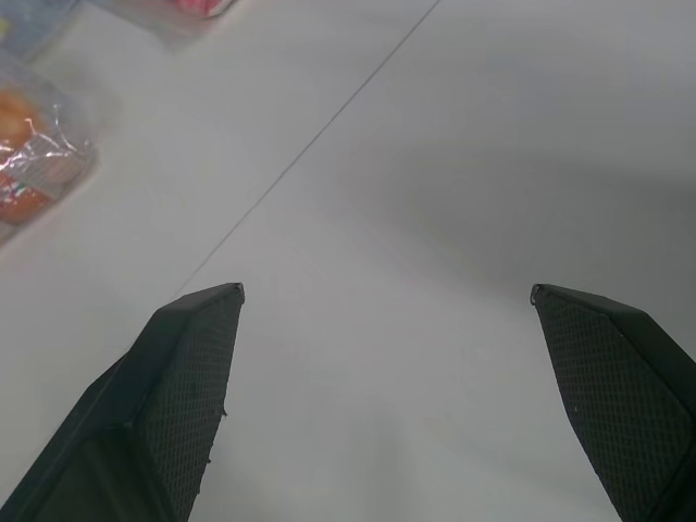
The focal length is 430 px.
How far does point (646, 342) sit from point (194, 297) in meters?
0.082

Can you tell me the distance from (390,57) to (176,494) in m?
0.310

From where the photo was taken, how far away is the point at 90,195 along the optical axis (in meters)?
0.374

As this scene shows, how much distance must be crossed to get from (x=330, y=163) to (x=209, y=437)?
0.238m

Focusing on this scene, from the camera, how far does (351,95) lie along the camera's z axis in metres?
0.309

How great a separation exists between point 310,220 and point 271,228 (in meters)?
0.030

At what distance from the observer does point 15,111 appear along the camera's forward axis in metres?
0.373

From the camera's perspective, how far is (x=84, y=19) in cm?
47.7

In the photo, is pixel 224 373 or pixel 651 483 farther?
pixel 224 373

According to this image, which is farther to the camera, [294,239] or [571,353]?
[294,239]

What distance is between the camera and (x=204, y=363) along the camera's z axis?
7.7 cm

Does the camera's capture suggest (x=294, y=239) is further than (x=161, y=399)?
Yes

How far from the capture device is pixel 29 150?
1.222ft

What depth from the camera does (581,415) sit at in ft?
0.272

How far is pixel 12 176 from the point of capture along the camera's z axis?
372mm

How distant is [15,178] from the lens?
375mm

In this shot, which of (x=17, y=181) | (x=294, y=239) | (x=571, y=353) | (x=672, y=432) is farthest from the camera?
(x=17, y=181)

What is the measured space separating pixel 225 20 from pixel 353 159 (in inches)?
8.52

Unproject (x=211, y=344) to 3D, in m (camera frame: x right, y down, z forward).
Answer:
(-0.025, 0.015, 0.080)

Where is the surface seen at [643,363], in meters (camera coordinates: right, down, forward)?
(0.046, 0.016, 0.065)

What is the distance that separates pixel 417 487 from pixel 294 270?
0.471ft

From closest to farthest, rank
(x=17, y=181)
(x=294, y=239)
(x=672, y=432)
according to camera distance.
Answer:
(x=672, y=432) → (x=294, y=239) → (x=17, y=181)

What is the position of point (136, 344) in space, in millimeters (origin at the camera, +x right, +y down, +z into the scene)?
(-33, 13, 67)
